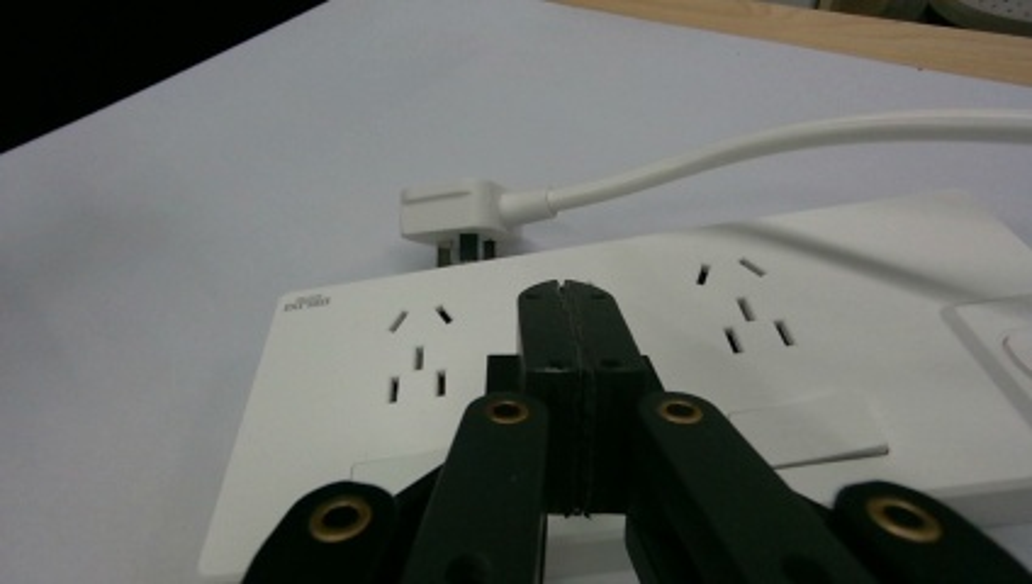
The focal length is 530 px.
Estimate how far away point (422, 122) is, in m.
0.276
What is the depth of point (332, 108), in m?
0.302
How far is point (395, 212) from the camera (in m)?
0.228
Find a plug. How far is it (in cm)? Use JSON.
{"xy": [461, 212], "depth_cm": 16.8}
